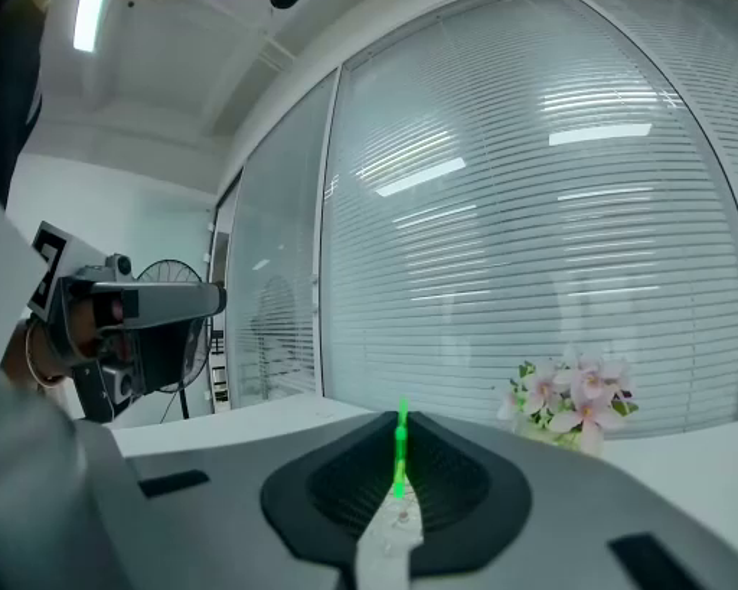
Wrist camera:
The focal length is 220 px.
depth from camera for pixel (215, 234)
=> 81.5 in
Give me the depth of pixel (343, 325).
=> 25.3 in
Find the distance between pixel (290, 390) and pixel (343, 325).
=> 15.3 in
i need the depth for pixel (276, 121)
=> 48.2 in
